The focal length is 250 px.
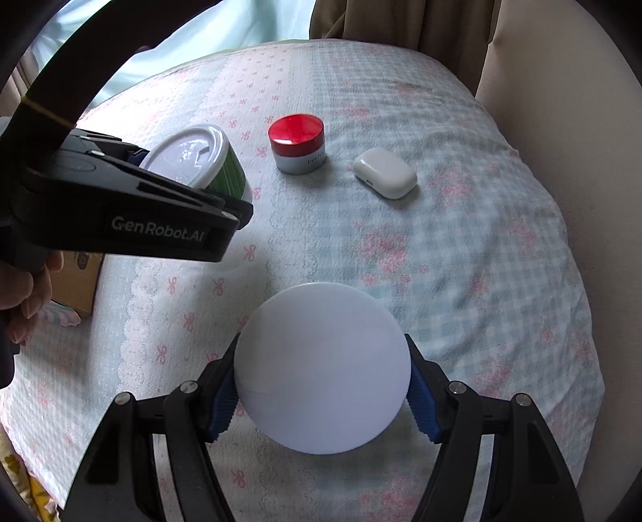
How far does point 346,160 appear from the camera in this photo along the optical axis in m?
0.23

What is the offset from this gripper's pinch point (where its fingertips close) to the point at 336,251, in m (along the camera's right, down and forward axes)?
(0.011, -0.055, 0.066)

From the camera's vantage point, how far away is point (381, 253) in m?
0.19

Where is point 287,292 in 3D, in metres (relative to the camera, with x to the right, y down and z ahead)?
(-0.013, 0.007, 0.096)

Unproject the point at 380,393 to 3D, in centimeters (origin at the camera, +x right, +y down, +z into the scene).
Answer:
(2.1, 4.2, 7.9)

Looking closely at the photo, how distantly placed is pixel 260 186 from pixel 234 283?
9.8 cm

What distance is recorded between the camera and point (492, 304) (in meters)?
0.17

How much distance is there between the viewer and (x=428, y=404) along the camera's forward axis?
68 mm

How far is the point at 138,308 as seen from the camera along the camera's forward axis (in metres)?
0.18

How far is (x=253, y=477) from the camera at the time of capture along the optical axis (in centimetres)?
12.6

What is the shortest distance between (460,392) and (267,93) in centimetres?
39.9

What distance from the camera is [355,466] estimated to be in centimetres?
12.8

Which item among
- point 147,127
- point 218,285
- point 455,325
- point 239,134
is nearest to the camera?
point 455,325

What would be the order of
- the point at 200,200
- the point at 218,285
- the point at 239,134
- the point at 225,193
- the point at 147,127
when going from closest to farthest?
the point at 200,200
the point at 225,193
the point at 218,285
the point at 239,134
the point at 147,127

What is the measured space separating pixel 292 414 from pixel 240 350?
3.0 centimetres

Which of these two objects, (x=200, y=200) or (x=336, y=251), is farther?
(x=336, y=251)

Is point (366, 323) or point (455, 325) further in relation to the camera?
point (455, 325)

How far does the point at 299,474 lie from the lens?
0.419 feet

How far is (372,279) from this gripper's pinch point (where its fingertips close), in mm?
75

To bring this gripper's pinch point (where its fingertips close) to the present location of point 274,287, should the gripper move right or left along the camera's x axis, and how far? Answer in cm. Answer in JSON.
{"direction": "left", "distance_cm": 3.7}

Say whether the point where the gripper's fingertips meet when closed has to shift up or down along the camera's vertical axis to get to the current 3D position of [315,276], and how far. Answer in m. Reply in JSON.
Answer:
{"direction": "up", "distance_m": 0.035}

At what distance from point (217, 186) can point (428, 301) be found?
16.2cm

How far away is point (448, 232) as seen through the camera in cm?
19.4

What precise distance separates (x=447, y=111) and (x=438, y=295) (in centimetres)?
29.9

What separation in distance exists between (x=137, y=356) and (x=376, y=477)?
213mm

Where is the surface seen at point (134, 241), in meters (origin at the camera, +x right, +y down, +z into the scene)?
(-0.060, -0.011, 0.061)

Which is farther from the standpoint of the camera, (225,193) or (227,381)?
(225,193)
